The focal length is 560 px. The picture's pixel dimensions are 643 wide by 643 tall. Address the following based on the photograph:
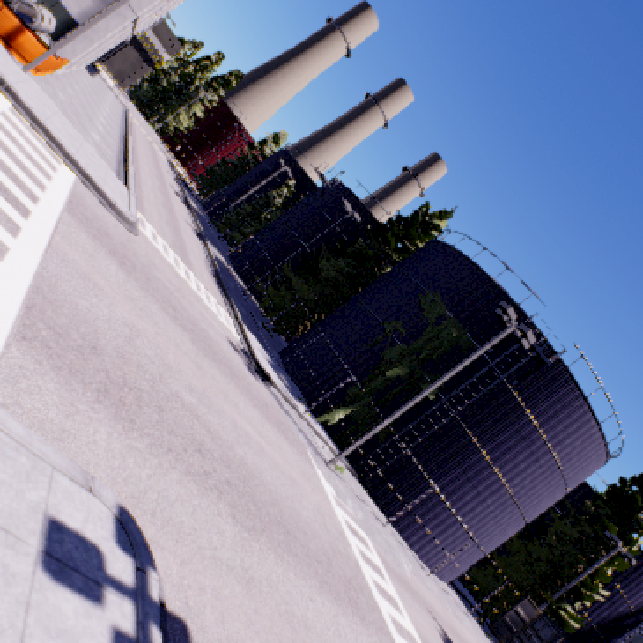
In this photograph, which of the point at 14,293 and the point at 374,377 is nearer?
the point at 14,293

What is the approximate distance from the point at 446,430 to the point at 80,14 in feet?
89.3

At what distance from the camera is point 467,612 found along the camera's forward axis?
97.7ft

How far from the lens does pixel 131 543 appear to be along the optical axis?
6595mm

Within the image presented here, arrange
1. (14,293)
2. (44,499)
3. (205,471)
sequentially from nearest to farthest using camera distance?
(44,499) → (14,293) → (205,471)

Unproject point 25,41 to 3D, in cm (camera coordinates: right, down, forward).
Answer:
(-1079, -1026, 2316)

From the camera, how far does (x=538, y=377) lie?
2812 cm

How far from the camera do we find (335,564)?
1451 centimetres

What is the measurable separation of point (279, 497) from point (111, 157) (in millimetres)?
24005

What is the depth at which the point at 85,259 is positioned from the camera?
13.9 m

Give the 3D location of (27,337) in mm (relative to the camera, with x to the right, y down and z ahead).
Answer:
(-4190, 282, 8679)

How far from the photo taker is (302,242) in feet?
162

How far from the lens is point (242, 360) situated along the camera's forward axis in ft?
76.6

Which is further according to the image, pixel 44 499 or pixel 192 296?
pixel 192 296

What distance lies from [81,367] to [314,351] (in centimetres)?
2375

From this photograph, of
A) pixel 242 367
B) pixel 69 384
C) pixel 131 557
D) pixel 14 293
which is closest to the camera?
pixel 131 557

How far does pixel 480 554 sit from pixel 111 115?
4333 cm

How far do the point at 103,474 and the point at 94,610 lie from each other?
2.63 m

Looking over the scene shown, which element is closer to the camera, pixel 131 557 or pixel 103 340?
pixel 131 557

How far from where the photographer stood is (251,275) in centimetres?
4964

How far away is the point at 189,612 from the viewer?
7.13 metres

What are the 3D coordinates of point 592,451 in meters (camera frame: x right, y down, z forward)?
(15.43, 7.44, 29.95)

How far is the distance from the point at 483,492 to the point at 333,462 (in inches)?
399
